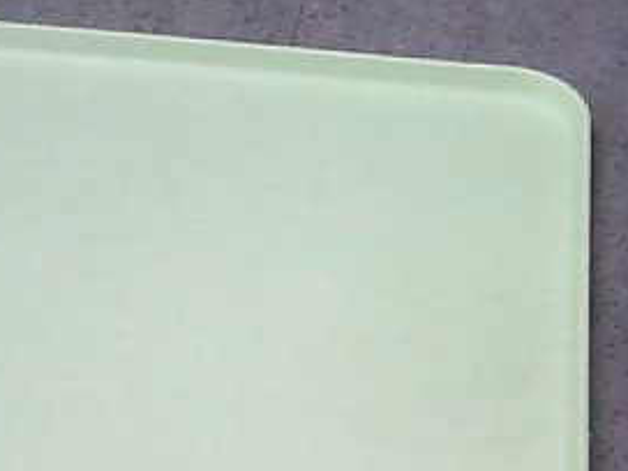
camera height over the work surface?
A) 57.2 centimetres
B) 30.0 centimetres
B)
